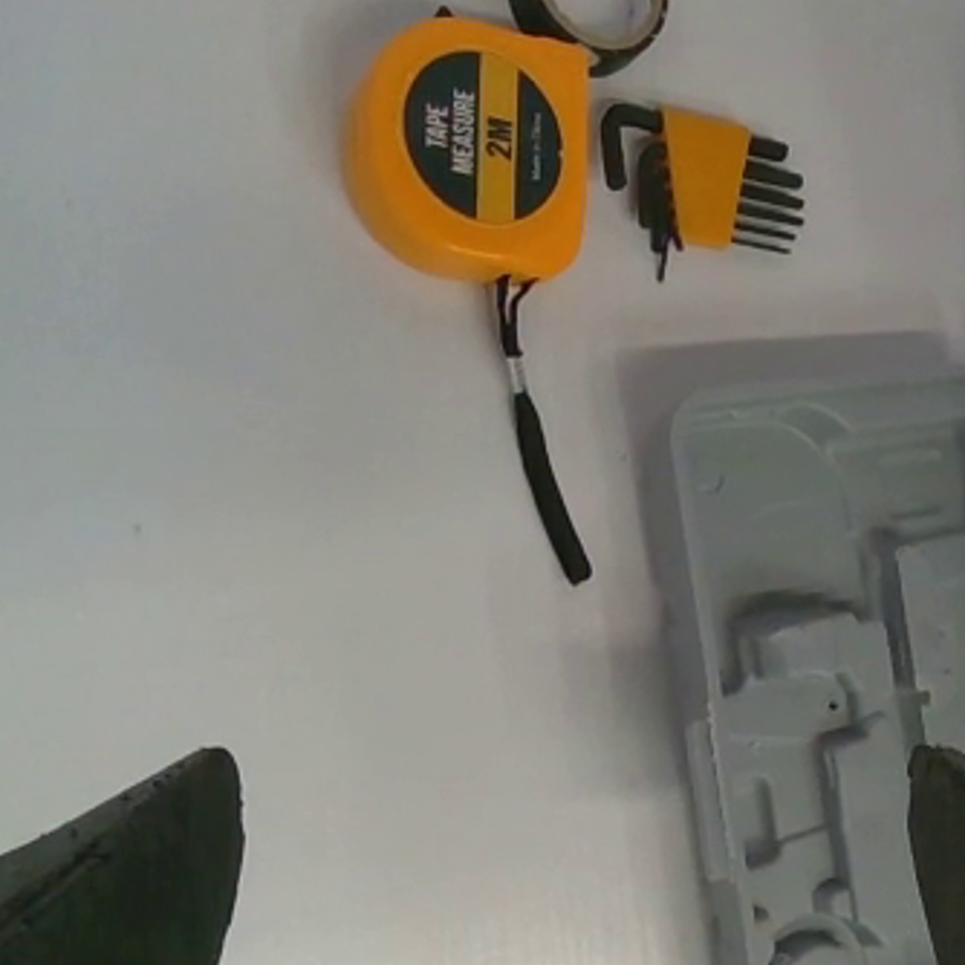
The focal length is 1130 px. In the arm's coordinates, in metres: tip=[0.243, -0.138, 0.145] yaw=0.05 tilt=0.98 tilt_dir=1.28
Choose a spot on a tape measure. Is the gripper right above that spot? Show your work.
Tape measure: at (469, 117)
Where the gripper would land: (326, 726)
Offset right in the image ≈ 0.028 m
Offset up in the image ≈ 0.146 m
Image right, in the arm's axes = (cos(yaw), sin(yaw)) = (cos(0.05), sin(0.05)) = (0.999, 0.050)
Image up, in the arm's axes = (-sin(yaw), cos(yaw)) = (-0.050, 0.999)
Move = offset right × image right + offset up × image up = 0.028 × (0.999, 0.050) + 0.146 × (-0.050, 0.999) = (0.021, 0.147) m
Target = tip + move = (0.243, -0.138) + (0.021, 0.147) = (0.264, 0.009) m
Length of the move = √(0.021² + 0.147²) = 0.148 m
Lined up (within 0.02 m)? 0.148 ≥ 0.02, so no
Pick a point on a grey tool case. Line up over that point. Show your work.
Grey tool case: at (853, 550)
Where the gripper would land: (326, 726)
Offset right in the image ≈ 0.156 m
Offset up in the image ≈ 0.048 m
Image right, in the arm's axes = (cos(yaw), sin(yaw)) = (cos(0.05), sin(0.05)) = (0.999, 0.050)
Image up, in the arm's axes = (-sin(yaw), cos(yaw)) = (-0.050, 0.999)
Move = offset right × image right + offset up × image up = 0.156 × (0.999, 0.050) + 0.048 × (-0.050, 0.999) = (0.153, 0.056) m
Target = tip + move = (0.243, -0.138) + (0.153, 0.056) = (0.396, -0.082) m
Length of the move = √(0.153² + 0.056²) = 0.163 m
Lined up to begin with (within 0.02 m)? 0.163 ≥ 0.02, so no
